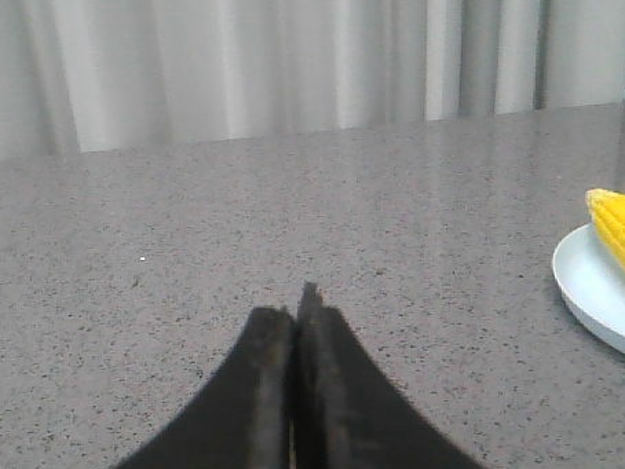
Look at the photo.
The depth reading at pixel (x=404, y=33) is 77 cm.
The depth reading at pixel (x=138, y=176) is 70 cm.
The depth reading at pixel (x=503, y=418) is 36 cm.
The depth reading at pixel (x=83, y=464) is 35 cm.
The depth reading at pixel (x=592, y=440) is 34 cm.
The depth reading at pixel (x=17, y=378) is 41 cm.
